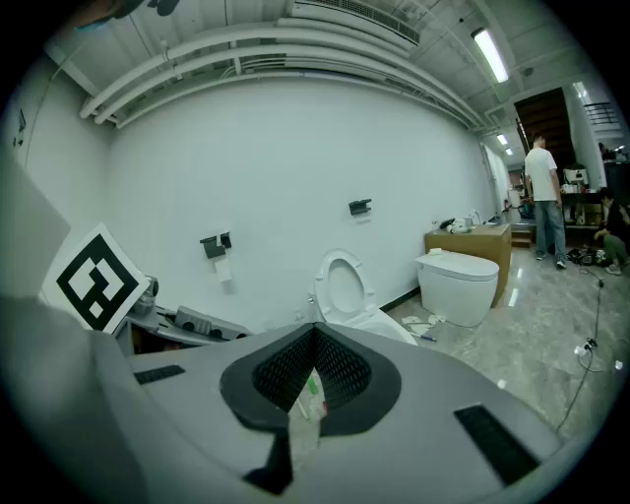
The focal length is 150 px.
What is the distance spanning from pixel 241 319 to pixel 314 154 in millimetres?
1429

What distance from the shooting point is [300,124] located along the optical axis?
3.347 ft

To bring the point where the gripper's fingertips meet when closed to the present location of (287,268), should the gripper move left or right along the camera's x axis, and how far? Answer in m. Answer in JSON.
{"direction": "left", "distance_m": 0.179}

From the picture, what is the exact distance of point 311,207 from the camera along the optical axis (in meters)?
1.107

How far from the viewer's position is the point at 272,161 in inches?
39.37

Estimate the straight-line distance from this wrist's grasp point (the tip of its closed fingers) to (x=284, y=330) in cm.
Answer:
1.7

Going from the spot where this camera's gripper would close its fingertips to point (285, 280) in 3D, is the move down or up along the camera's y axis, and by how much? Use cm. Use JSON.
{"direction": "down", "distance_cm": 16.0}

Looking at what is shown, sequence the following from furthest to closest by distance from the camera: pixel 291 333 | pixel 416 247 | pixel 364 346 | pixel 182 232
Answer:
pixel 416 247
pixel 182 232
pixel 291 333
pixel 364 346

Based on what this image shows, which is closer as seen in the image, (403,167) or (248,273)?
(248,273)

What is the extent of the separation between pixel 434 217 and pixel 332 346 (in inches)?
81.40

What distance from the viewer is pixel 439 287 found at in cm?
98.1

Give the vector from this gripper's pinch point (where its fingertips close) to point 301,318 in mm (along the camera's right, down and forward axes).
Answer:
(-84, 488, 1038)

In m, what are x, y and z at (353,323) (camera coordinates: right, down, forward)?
(0.237, 0.414, 0.796)

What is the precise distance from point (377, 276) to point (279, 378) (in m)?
1.391

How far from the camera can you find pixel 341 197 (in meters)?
1.162

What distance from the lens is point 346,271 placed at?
89.4cm

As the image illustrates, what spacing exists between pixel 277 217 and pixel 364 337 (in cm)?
105.5

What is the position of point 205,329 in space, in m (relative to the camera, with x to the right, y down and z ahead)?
(-0.113, 0.081, 0.125)

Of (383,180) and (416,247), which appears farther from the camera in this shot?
(416,247)

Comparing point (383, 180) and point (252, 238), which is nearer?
point (252, 238)

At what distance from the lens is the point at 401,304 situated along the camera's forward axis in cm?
141.1

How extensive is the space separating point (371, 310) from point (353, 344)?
0.877 metres

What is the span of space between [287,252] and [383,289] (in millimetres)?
971

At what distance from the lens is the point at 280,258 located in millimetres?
1076

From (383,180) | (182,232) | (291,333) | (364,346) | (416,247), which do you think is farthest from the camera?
(416,247)

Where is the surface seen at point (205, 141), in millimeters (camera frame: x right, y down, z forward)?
(-835, -858, 842)

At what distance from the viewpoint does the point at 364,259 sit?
1256 millimetres
